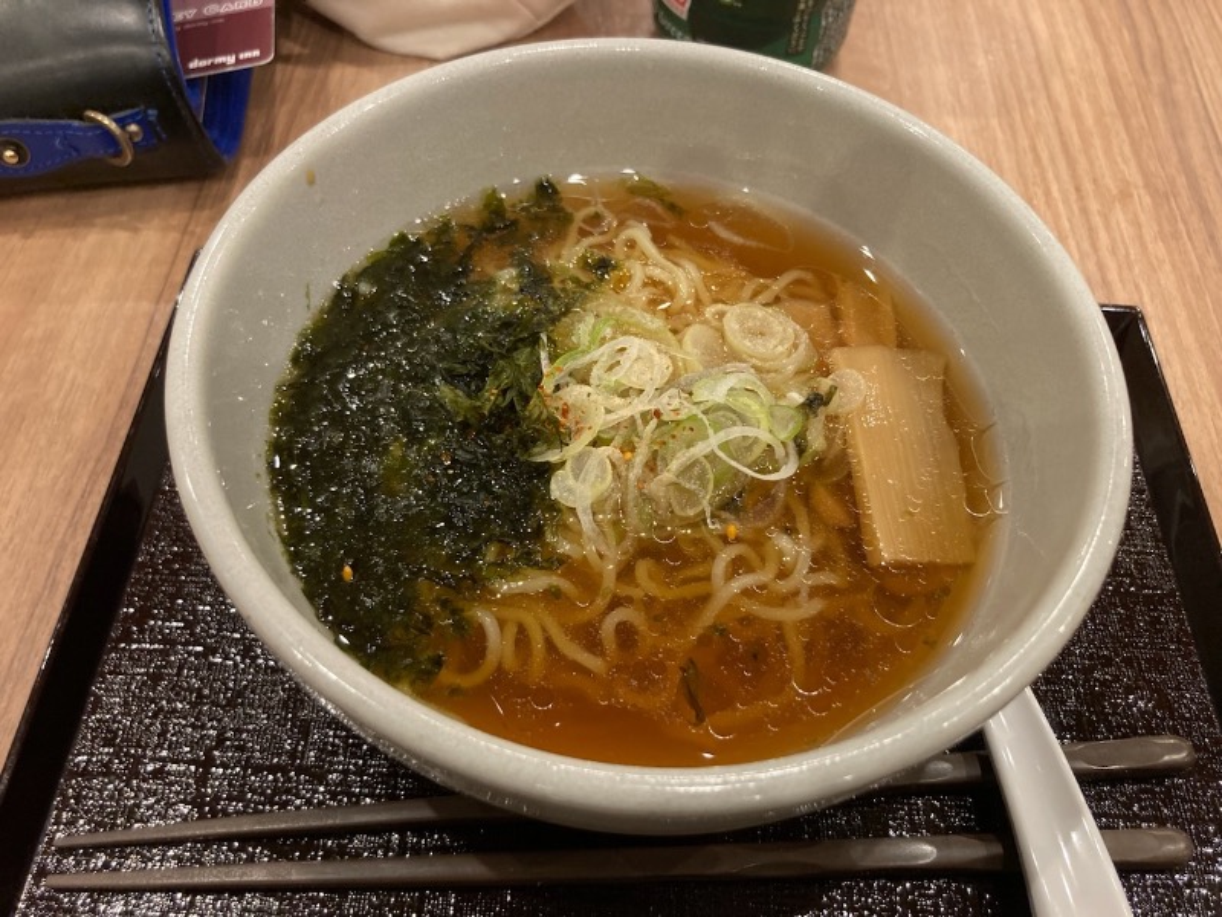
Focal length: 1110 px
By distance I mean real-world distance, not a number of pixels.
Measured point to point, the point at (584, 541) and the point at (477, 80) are 106 mm apart.
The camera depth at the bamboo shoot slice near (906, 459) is 251 mm.
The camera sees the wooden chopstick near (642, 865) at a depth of 202 mm.
